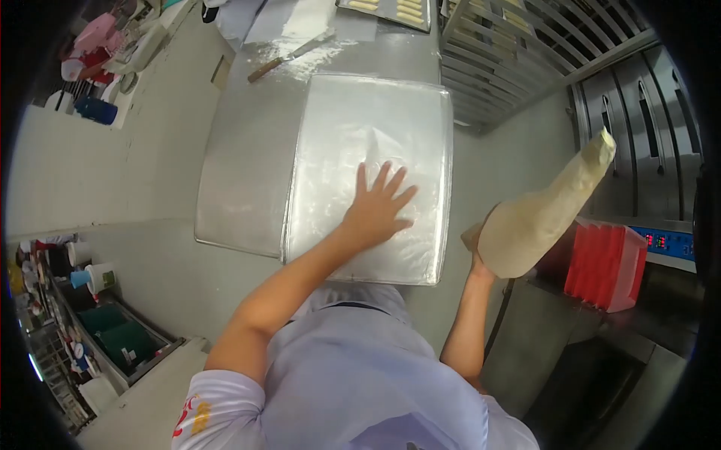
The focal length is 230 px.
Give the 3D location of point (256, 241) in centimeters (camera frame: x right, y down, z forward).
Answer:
(-29.7, 3.8, 62.4)

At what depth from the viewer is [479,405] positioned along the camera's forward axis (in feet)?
0.629

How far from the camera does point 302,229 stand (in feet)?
1.496

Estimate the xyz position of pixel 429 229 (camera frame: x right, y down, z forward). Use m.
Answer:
(0.146, 0.002, 0.471)

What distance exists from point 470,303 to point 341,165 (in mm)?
377

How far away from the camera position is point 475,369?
342 millimetres

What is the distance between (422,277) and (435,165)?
24.3 cm

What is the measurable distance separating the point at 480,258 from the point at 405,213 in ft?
0.579

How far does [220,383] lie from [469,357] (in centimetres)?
41.0

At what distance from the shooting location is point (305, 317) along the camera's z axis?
1.322ft

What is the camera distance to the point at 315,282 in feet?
1.210

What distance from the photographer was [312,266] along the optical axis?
0.361 meters

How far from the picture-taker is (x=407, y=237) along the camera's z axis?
18.66 inches

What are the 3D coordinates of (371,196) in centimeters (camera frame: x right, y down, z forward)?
(2.2, -6.0, 43.4)

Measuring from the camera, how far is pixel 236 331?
0.862 ft

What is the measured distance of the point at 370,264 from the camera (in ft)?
1.574
